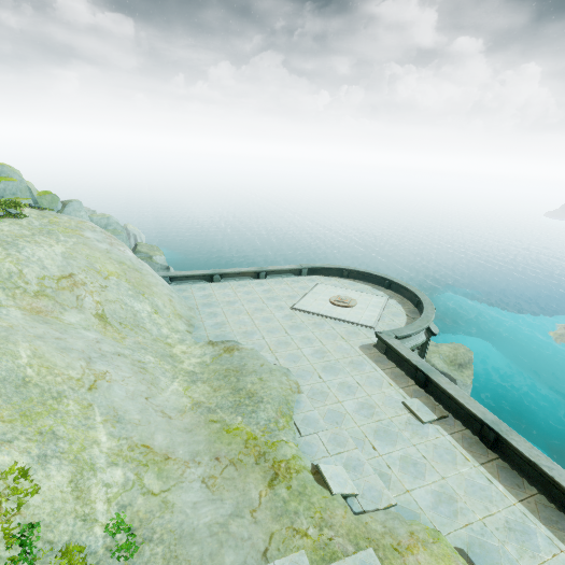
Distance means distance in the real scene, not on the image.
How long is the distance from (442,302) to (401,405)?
2012 inches

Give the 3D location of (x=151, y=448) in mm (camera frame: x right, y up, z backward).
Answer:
(-4099, -5229, -10699)

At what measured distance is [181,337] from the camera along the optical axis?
1846 cm

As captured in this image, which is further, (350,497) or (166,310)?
(166,310)

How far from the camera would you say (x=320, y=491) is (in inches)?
394

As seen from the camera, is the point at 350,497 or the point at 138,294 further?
the point at 138,294

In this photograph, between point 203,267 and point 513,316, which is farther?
point 203,267

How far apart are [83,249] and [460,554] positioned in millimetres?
20491

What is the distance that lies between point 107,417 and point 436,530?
10.5 m

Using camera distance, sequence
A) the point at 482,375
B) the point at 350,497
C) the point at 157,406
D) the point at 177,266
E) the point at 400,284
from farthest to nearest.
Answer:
the point at 177,266
the point at 482,375
the point at 400,284
the point at 157,406
the point at 350,497

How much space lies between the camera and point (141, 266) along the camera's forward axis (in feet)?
70.1

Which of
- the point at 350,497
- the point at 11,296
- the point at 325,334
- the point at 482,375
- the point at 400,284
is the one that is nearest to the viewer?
the point at 350,497

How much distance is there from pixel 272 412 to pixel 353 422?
3286 mm

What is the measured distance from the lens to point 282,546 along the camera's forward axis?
845cm

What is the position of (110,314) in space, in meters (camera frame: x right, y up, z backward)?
(-8.13, -1.60, -16.49)

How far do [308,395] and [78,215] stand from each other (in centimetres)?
2238

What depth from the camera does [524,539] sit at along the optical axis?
30.9 feet

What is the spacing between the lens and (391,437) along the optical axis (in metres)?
12.8

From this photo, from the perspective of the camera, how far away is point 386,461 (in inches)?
464

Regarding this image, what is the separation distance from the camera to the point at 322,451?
11915 millimetres

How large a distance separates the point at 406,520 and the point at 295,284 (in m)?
19.2

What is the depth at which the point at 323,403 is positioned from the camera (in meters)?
14.5

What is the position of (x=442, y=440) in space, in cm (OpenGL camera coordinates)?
(615, -610, -1279)
